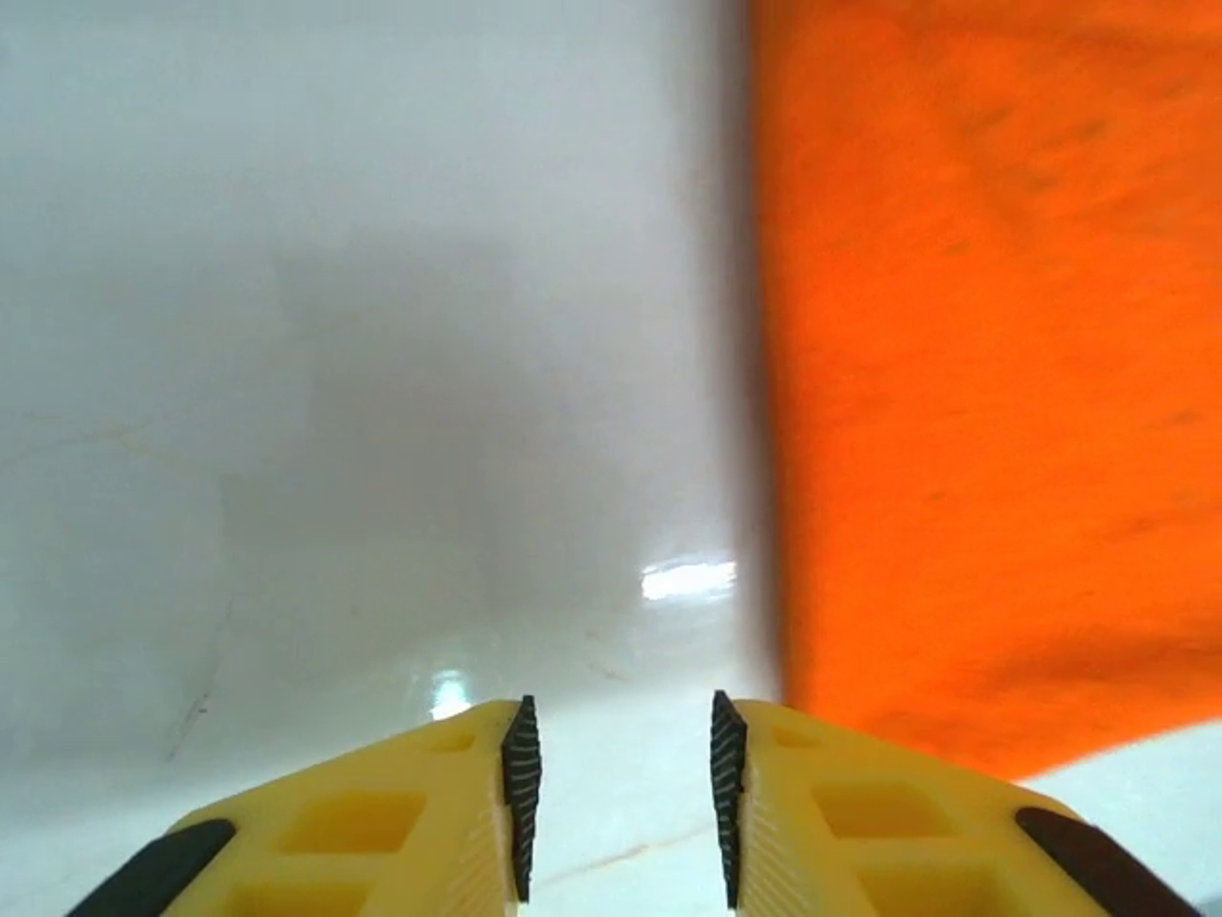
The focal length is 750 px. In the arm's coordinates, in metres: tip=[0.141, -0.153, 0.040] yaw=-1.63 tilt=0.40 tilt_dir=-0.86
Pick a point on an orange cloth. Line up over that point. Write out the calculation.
Orange cloth: pixel (993, 383)
Going straight down, the gripper lands at: (572, 646)
Gap right in the image ≈ 0.072 m
Gap up in the image ≈ 0.040 m
Image right, in the arm's axes = (cos(yaw), sin(yaw)) = (cos(-1.63), sin(-1.63)) = (-0.059, -0.998)
Image up, in the arm's axes = (-sin(yaw), cos(yaw)) = (0.998, -0.059)
Move = gap right × image right + gap up × image up = 0.072 × (-0.059, -0.998) + 0.040 × (0.998, -0.059) = (0.036, -0.074) m
New position = tip + move = (0.141, -0.153) + (0.036, -0.074) = (0.177, -0.227) m
Distance to move = √(0.036² + (-0.074)²) = 0.082 m
Lined up before moving (within 0.02 m)? 0.082 ≥ 0.02, so no
